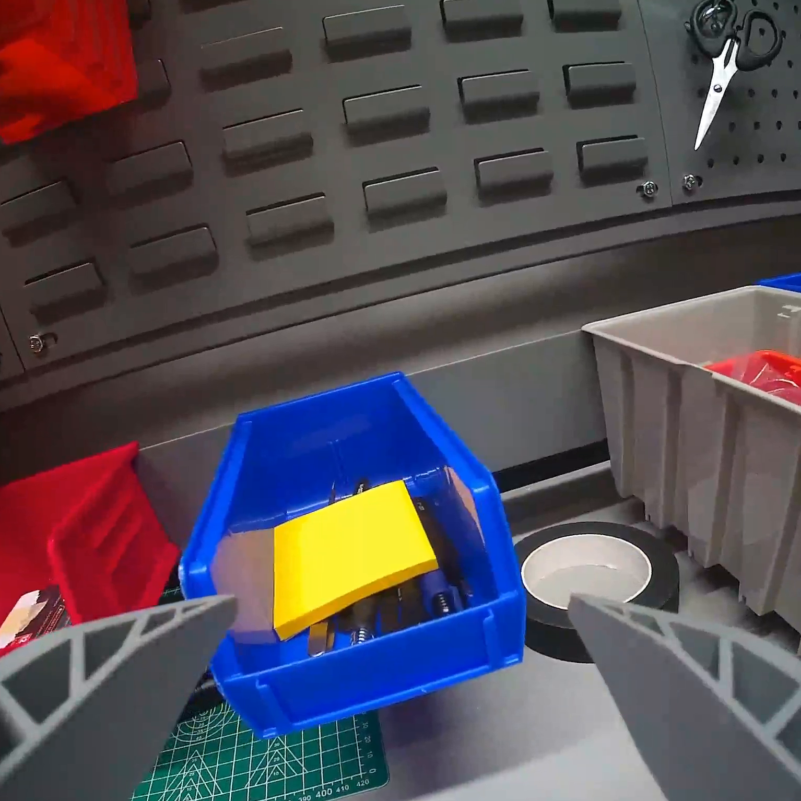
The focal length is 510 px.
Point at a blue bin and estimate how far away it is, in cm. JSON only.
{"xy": [292, 454], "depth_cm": 31.1}
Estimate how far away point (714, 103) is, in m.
0.29
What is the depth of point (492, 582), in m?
0.17
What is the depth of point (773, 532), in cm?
21.5
